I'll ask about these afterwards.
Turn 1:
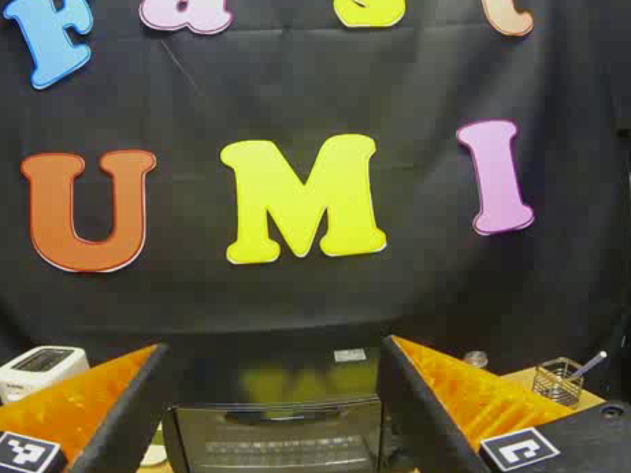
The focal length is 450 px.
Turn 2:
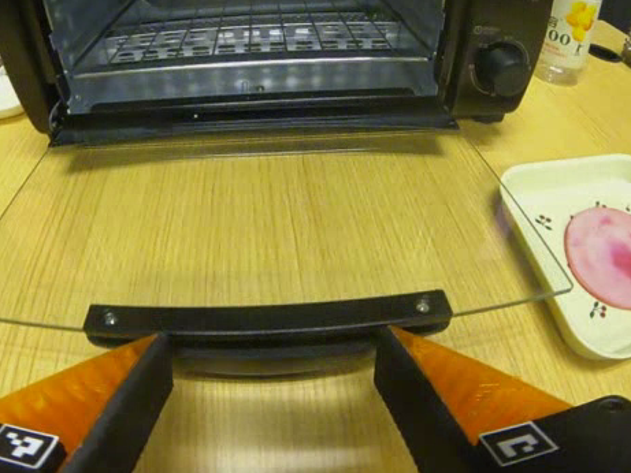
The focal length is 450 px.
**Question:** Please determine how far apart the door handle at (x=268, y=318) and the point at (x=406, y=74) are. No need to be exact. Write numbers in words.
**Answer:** Twenty centimetres

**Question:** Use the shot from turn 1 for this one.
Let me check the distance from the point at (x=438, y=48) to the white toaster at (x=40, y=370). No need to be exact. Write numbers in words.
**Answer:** One hundred ten centimetres

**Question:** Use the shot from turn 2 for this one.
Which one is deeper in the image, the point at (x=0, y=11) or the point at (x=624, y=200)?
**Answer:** The point at (x=624, y=200)

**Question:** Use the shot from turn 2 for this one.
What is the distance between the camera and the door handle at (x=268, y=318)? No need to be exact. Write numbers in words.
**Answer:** Sixteen centimetres

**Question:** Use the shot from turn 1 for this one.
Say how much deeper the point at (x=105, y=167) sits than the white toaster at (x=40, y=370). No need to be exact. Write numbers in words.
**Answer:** Twenty centimetres

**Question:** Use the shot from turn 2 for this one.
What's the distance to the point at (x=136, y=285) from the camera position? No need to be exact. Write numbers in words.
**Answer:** Twenty centimetres

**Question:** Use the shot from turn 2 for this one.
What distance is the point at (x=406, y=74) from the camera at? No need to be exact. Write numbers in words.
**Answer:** Twenty-six centimetres

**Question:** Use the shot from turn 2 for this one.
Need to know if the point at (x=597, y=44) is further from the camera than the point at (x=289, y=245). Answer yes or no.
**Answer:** Yes

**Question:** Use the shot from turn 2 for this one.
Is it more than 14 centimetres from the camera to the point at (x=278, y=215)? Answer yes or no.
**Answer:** Yes

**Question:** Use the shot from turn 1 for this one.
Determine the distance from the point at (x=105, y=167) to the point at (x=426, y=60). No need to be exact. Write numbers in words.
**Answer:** Seventy-six centimetres

